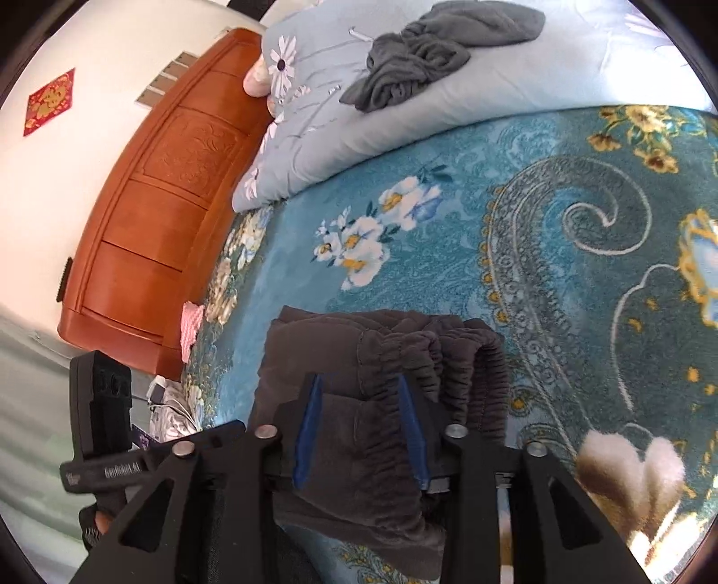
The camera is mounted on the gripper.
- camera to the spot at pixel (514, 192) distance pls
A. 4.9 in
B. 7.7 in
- B.
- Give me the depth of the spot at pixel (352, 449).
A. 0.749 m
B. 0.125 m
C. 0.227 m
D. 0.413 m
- B.
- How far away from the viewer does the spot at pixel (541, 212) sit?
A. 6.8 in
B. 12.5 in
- A.
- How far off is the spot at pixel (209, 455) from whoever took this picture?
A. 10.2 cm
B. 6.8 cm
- B.
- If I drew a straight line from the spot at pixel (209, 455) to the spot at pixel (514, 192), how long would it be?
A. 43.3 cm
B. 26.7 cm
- B.
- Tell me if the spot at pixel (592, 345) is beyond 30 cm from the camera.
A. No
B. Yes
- A.
